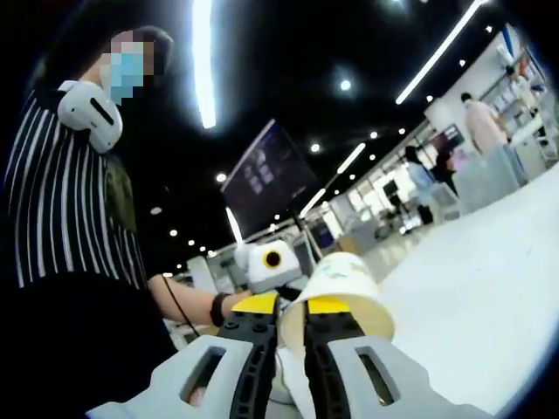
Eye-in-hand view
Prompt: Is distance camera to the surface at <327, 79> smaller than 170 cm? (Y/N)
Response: N

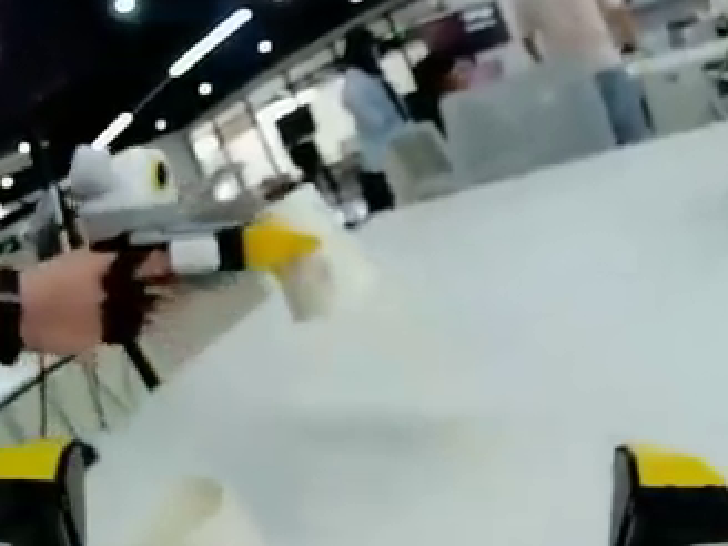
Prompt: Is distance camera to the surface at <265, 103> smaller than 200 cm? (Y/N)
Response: N

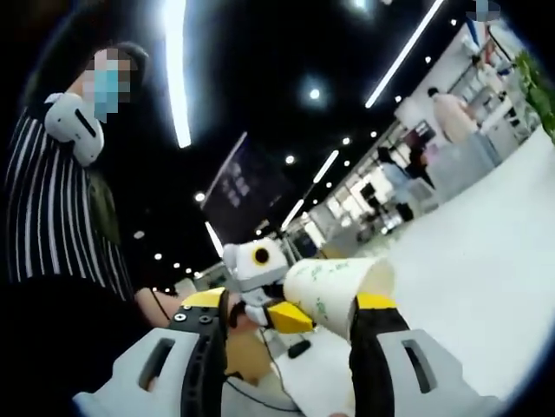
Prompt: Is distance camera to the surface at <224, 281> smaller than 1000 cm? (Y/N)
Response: Y

